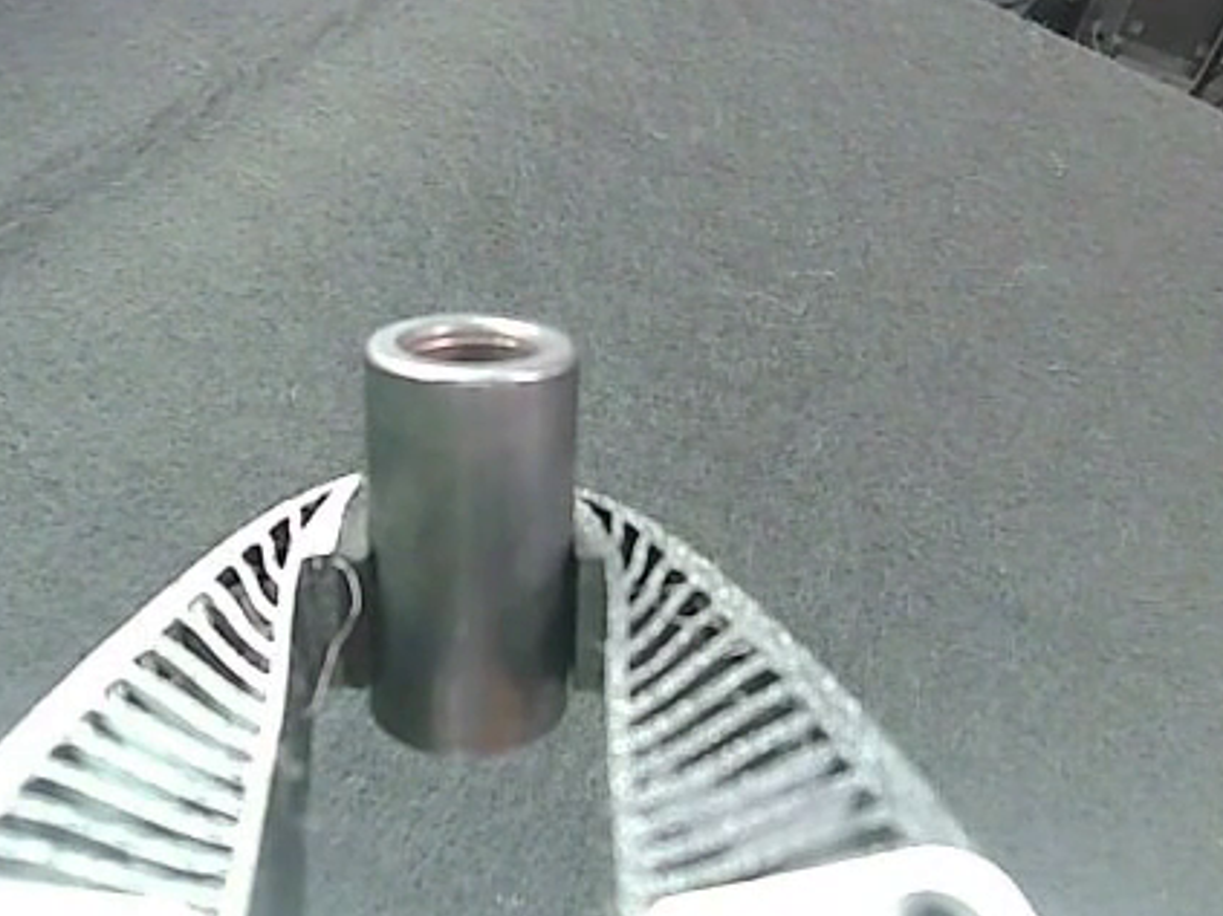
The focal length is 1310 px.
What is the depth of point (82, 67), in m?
0.36
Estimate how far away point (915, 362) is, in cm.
31.8
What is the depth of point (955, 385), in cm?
31.5
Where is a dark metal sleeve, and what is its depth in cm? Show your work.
Position in the image: (472, 394)
Opposite edges: (368, 534), (571, 534)
Size in the image = 571 - 368 = 203 px
Actual size ≈ 1.9 cm
Distance from the camera = focal length · actual size / size in the image = 1310 · 1.9 / 203 = 12.3 cm
